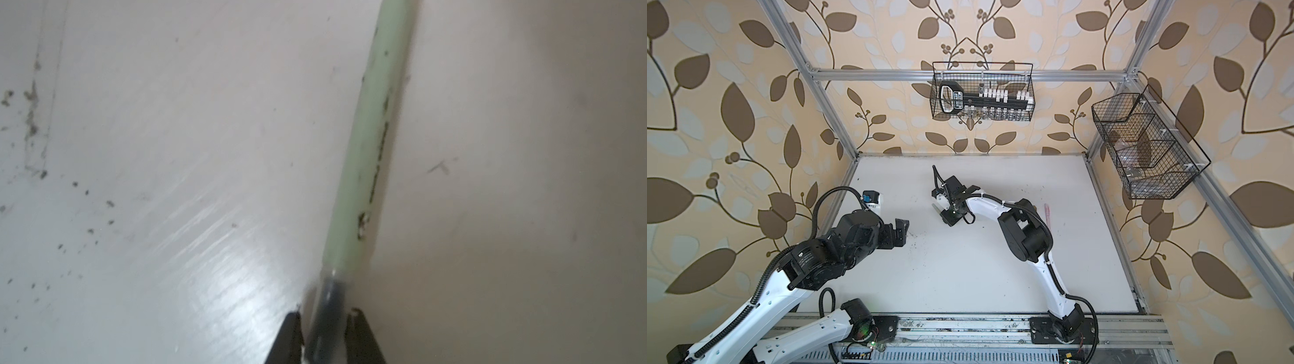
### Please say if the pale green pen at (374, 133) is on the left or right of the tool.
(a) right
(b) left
a

